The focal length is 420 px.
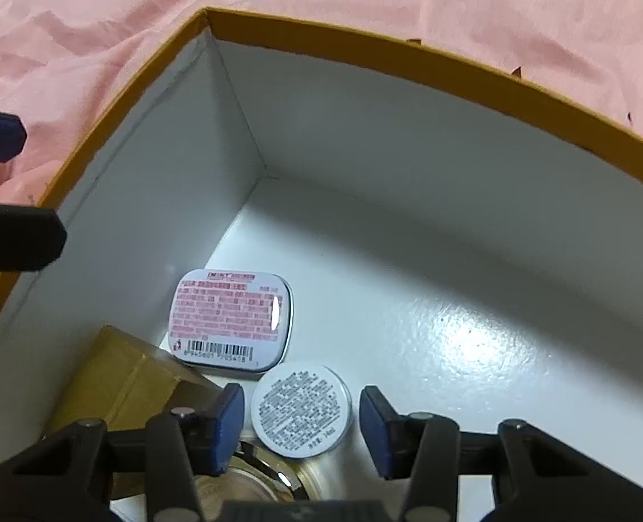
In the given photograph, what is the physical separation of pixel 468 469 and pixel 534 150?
0.10 m

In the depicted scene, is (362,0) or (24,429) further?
(362,0)

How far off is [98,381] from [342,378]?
0.11m

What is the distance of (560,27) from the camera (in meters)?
0.27

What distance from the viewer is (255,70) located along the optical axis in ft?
0.54

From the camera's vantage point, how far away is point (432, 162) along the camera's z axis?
0.17 metres

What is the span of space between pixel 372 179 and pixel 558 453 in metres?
0.15

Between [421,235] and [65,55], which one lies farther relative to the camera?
[65,55]

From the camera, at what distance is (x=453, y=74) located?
0.12 metres

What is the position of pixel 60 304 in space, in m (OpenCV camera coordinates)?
(-0.095, 0.014, 0.135)

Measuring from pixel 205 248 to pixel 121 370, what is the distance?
8.7cm

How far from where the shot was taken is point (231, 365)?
0.615ft

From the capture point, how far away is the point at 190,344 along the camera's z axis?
19.3cm

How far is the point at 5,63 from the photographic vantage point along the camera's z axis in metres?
0.23

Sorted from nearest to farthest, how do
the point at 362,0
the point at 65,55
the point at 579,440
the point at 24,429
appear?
the point at 24,429
the point at 579,440
the point at 65,55
the point at 362,0

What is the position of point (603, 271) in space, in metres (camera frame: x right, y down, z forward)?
(0.126, 0.002, 0.162)

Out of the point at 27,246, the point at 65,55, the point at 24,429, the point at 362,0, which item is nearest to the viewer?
the point at 27,246

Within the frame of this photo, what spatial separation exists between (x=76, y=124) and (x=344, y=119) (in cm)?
17.8

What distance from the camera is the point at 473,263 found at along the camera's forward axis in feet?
0.68

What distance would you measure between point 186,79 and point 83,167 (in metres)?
0.05

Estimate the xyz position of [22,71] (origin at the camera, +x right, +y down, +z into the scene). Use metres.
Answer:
(-0.215, -0.145, 0.236)

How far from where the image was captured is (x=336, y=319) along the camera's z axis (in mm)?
206

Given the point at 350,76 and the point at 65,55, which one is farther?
the point at 65,55
